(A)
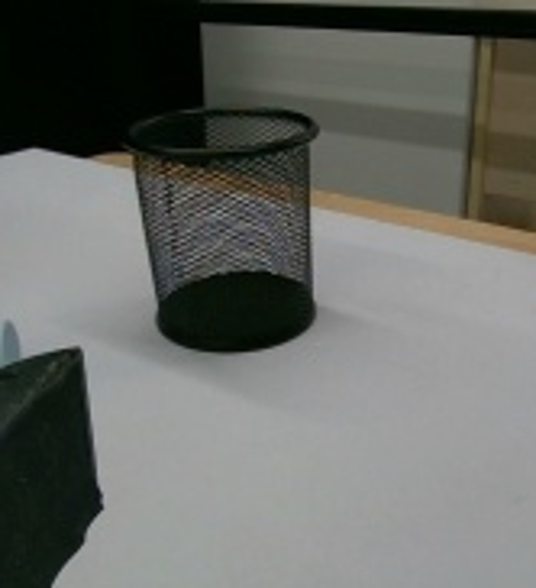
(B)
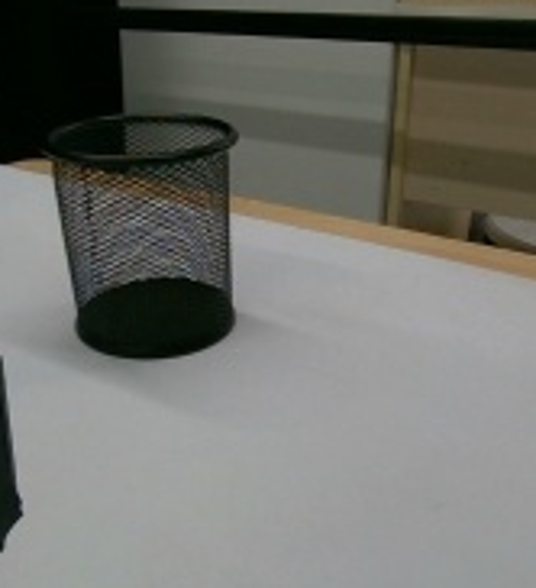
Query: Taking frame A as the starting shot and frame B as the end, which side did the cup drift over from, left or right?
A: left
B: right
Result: B
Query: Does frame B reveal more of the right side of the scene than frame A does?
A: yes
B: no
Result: A
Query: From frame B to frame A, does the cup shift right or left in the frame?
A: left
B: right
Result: B
